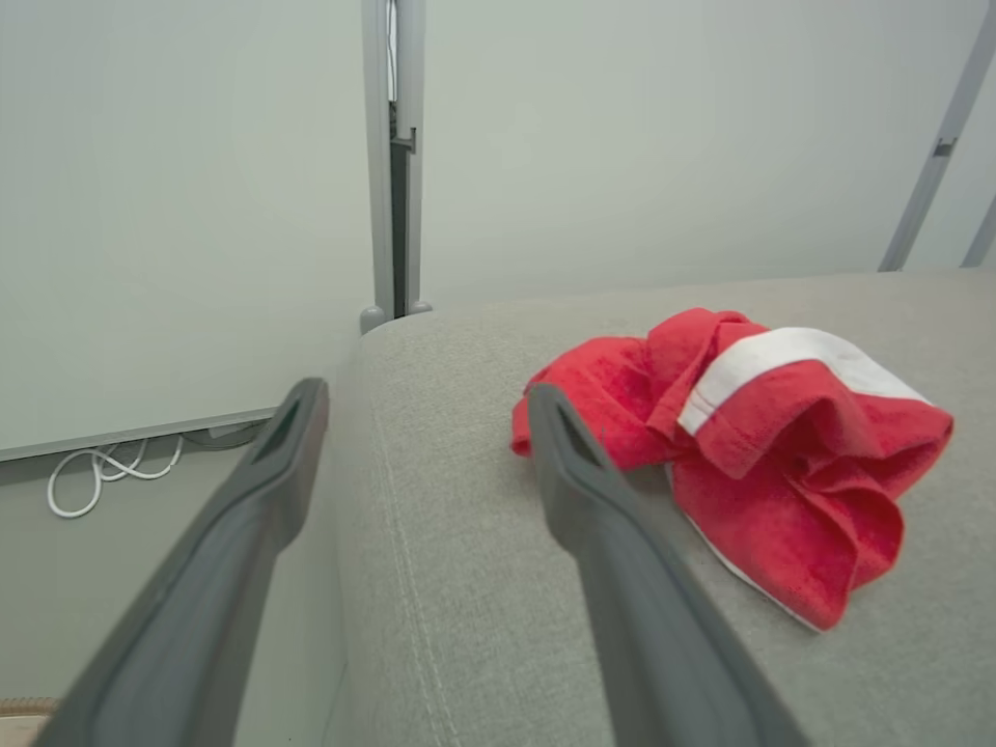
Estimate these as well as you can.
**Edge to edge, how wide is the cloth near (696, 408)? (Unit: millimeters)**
Approx. 109 millimeters.

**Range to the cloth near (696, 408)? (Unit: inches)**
Approx. 9.2 inches.

